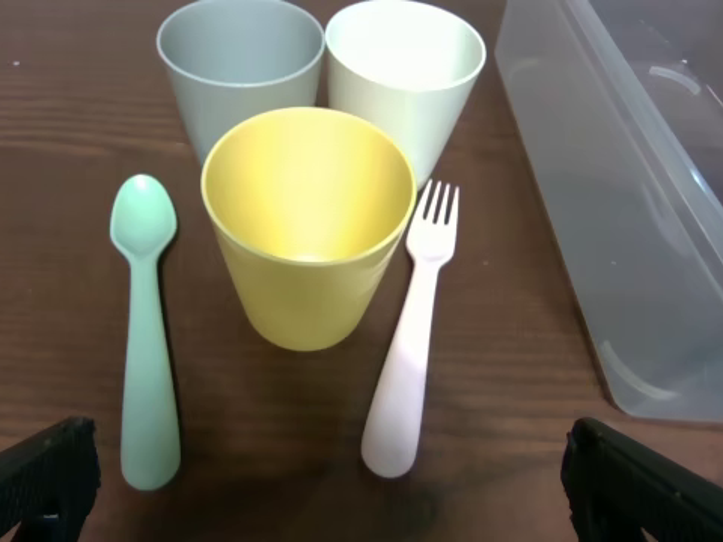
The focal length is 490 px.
> left/right + up/down from the gripper axis to the white cup located at (405, 51)
44 mm to the right, 63 mm up
> left/right + up/down from the gripper axis to the yellow cup located at (309, 175)
6 mm to the left, 18 mm up
> Along the tool's pointing axis, how far past the tip is the yellow cup located at (309, 175)?
134 mm
> Are my fingertips within 300 mm of the mint-green spoon located at (145, 219)? (yes/no)
yes
> Give the horizontal offset in the image from the fingertips to the pale fork located at (392, 428).
29 mm to the right
> Advance the TCP 400 mm along its approach direction: would it remain short of the white cup located at (405, 51)? (yes/no)
no
